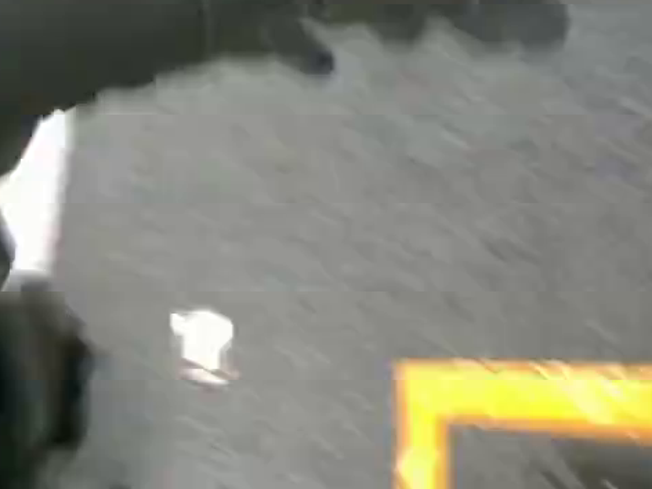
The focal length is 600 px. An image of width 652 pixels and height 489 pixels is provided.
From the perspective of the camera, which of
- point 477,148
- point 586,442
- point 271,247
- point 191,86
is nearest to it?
point 586,442

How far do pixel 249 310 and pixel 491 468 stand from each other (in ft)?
1.818

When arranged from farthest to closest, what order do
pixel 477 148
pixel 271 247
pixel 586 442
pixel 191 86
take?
pixel 191 86
pixel 271 247
pixel 477 148
pixel 586 442

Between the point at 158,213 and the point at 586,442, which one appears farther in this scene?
the point at 158,213

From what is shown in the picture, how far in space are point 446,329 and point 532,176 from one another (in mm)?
216

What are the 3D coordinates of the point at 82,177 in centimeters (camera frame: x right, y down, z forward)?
(-60.5, -16.9, 160.4)

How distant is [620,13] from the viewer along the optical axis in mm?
625

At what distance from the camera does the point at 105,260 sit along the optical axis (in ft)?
4.802

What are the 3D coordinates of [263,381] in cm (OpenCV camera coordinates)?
(-10.2, 23.2, 103.2)

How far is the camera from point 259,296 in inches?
42.25

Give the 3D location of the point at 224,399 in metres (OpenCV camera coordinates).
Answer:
(-0.179, 0.281, 1.116)

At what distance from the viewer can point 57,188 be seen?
5.394 feet

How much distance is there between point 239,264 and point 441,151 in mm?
488

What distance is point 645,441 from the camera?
1.753 feet

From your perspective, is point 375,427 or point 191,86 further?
point 191,86

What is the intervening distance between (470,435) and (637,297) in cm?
25.4

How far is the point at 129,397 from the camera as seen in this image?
4.388ft

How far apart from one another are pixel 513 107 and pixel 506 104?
0.038 ft

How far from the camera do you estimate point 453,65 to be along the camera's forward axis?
797 mm

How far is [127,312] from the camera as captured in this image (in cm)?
137.1

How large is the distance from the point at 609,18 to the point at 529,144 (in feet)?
0.533

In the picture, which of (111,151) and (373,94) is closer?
(373,94)

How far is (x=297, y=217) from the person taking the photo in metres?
1.018
